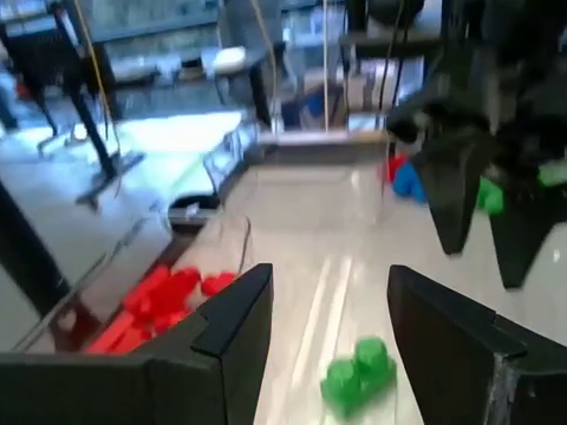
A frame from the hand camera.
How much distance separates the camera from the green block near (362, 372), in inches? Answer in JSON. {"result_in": 12.4}
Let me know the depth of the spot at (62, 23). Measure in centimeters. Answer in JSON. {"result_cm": 185.0}
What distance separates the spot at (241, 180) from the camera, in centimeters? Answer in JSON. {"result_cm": 69.3}
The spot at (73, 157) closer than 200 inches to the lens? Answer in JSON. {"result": true}
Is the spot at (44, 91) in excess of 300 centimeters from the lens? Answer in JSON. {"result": false}
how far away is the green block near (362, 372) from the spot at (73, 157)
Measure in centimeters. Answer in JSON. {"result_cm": 373.8}
